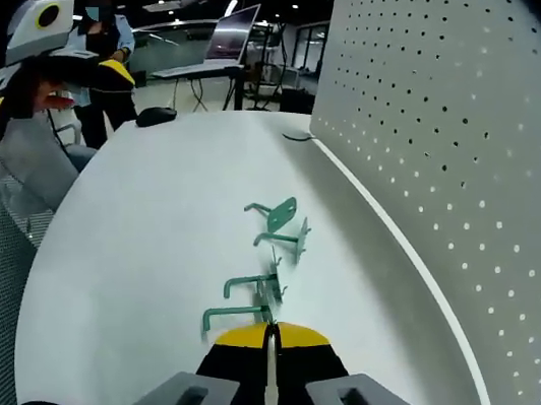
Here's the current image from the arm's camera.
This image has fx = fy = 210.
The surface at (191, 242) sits 18 cm from the camera.
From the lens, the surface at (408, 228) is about 20 cm away.
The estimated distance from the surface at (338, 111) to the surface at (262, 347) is 34 cm.
